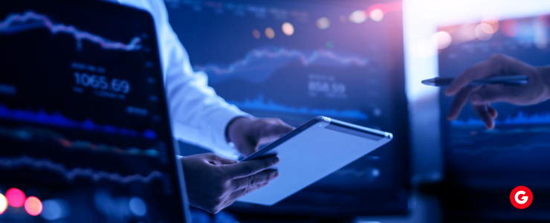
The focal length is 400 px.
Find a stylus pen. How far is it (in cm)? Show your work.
Position in the image: (481, 81)
Endpoints: (422, 82), (528, 79)
Size in pixels = √((528 - 422)² + (82 - 79)²) = 106 px
True size ≈ 13.5 cm
Depth = focal length · true size / size in pixels = 400 · 13.5 / 106 = 50.9 cm
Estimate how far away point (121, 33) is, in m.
0.258
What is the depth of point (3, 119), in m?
0.227
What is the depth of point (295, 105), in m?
0.650
